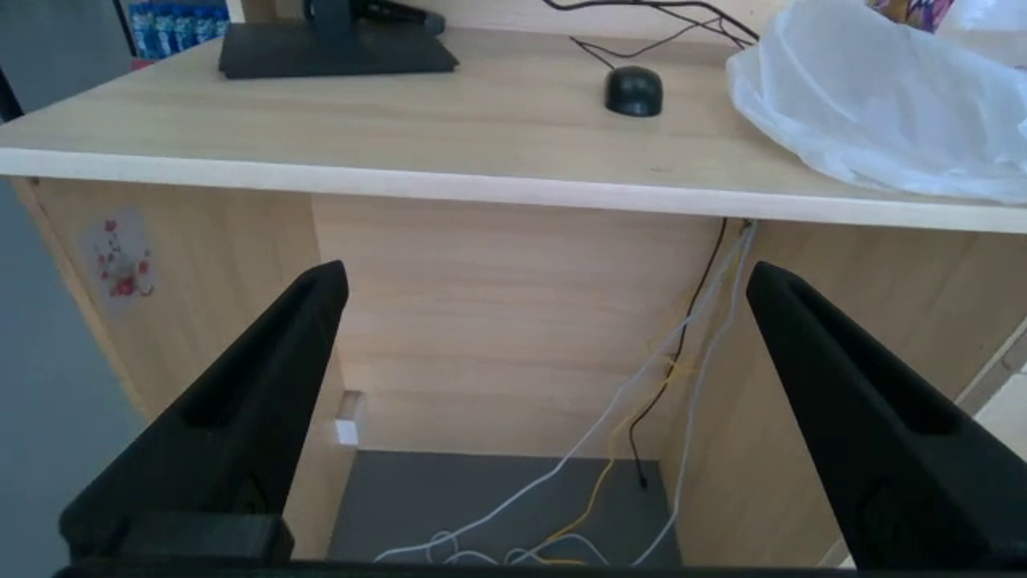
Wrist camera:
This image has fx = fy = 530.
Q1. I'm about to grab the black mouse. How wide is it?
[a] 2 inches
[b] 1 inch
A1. a

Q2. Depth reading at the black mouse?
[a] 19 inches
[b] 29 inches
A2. a

